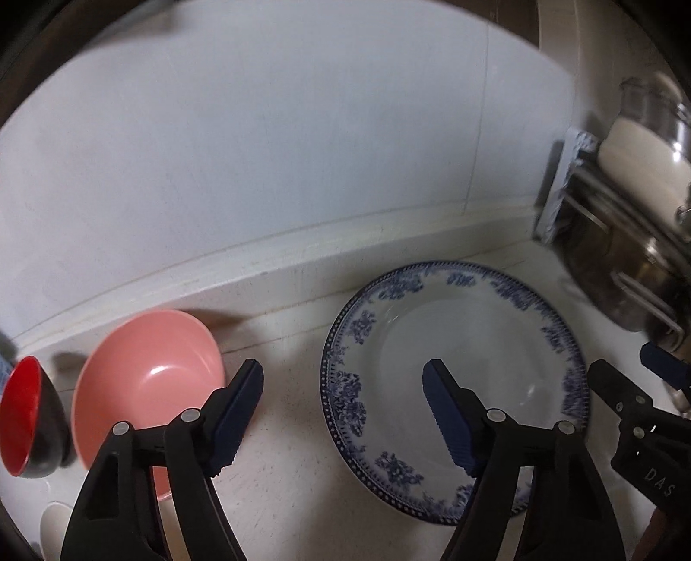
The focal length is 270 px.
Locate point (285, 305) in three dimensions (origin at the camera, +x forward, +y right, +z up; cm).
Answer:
(20.9, -4.6, -1.1)

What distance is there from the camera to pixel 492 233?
243 millimetres

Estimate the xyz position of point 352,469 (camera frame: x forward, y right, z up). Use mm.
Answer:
(117, 5, -93)

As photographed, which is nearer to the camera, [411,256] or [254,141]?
[254,141]

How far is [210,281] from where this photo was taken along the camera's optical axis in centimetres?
17.5

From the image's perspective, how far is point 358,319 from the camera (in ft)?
0.618

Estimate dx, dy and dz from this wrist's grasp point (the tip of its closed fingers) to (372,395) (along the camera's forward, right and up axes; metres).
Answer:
(0.025, 0.019, -0.029)

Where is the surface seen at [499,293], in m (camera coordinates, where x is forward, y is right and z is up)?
(0.203, 0.137, -0.001)

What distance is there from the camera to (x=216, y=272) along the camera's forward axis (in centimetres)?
17.5

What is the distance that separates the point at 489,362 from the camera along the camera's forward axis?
0.169 meters

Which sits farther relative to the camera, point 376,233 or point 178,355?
point 376,233

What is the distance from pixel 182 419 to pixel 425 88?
0.219 metres

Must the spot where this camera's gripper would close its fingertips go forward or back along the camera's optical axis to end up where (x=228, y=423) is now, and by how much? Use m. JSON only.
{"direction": "back", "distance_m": 0.057}

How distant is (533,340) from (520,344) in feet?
0.042

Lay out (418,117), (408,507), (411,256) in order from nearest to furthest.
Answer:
(408,507) → (418,117) → (411,256)

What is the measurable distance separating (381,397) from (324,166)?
152 millimetres

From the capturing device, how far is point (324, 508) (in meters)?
0.110

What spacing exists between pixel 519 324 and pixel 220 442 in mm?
222

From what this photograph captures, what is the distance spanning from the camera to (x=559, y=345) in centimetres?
16.0

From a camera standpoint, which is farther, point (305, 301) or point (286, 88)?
point (305, 301)

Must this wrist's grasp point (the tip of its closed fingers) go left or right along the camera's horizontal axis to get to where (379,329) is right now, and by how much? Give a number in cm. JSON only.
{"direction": "right", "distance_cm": 2.7}

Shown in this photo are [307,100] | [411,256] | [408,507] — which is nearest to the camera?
[408,507]

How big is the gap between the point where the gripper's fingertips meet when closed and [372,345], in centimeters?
5.2

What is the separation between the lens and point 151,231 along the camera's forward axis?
140 mm

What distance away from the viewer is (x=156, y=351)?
14.7 centimetres

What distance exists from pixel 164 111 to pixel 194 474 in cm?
16.4

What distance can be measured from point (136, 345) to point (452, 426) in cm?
19.1
